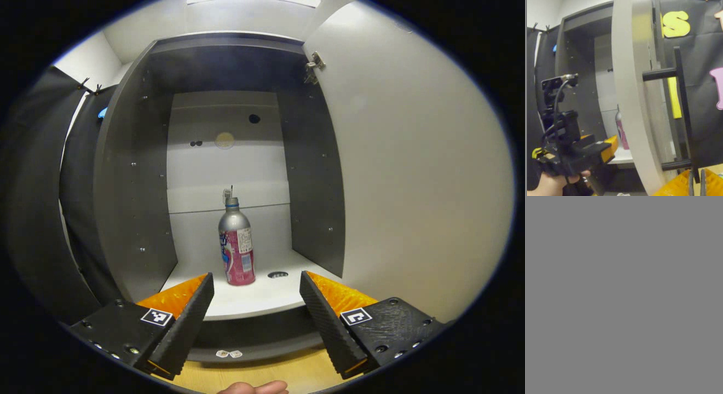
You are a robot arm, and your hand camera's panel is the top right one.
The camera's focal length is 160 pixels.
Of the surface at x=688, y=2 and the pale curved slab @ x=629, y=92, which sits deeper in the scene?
surface at x=688, y=2
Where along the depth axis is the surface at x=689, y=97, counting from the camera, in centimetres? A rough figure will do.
86
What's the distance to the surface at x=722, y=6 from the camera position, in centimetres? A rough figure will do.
82
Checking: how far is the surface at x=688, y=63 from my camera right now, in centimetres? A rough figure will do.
89
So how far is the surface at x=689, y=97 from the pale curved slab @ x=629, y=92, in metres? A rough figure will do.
0.84
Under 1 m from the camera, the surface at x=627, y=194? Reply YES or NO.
YES.
